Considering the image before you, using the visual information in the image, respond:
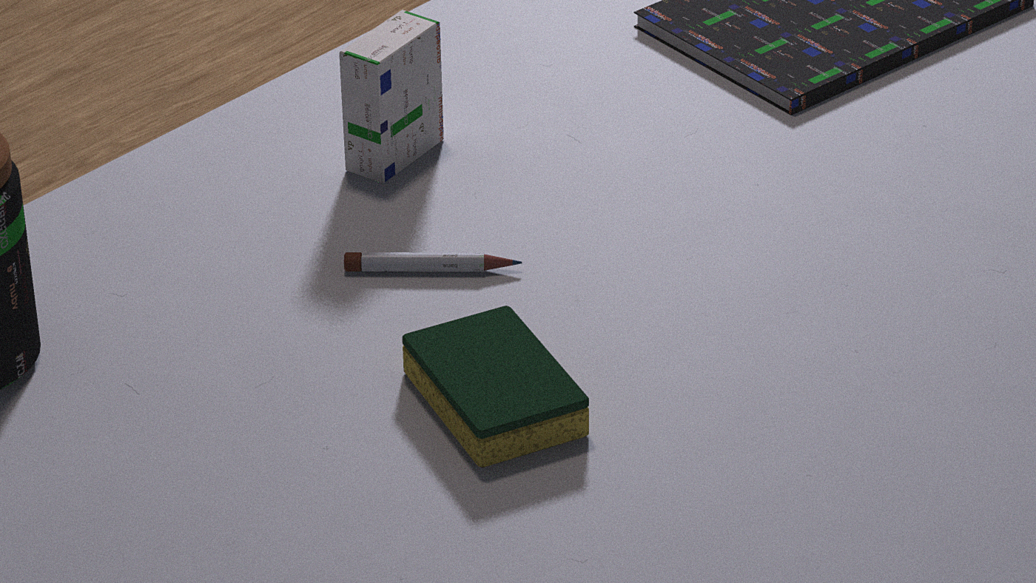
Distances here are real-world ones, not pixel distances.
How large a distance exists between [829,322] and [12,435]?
478 millimetres

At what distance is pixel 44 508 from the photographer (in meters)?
1.641

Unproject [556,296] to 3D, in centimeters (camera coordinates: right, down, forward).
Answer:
(2.3, 0.3, 180.5)

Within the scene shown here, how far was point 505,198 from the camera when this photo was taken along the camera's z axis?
1897 millimetres

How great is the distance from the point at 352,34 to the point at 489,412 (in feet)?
7.499

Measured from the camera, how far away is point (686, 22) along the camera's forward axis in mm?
2059

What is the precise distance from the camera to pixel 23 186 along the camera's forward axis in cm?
360.8

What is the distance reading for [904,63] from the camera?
2.030 metres

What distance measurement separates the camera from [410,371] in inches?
68.06

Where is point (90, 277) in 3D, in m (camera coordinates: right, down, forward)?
(-0.259, -0.008, 1.829)

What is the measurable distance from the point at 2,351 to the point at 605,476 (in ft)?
1.154

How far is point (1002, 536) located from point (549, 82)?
1.784ft

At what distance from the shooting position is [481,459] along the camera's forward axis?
1660 mm

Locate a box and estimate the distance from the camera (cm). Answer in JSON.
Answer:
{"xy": [391, 95], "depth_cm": 188.9}

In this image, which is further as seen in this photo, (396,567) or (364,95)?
(364,95)

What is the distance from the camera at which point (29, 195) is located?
141.34 inches

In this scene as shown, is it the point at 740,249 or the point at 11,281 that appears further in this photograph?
the point at 740,249

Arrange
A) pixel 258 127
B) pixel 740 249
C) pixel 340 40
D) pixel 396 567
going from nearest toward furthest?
pixel 396 567, pixel 740 249, pixel 258 127, pixel 340 40
